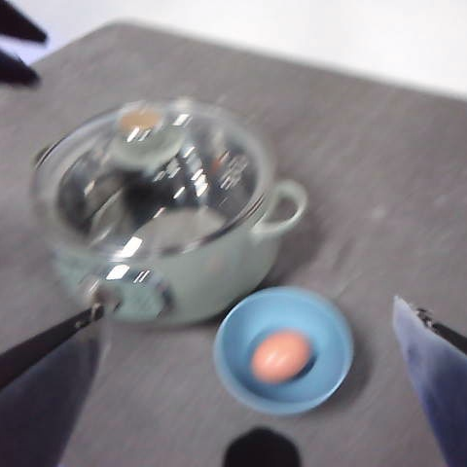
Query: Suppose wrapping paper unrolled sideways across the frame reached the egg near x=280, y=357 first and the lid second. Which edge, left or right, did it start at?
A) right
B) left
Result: A
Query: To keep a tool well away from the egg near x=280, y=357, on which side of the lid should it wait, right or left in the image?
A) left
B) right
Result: A
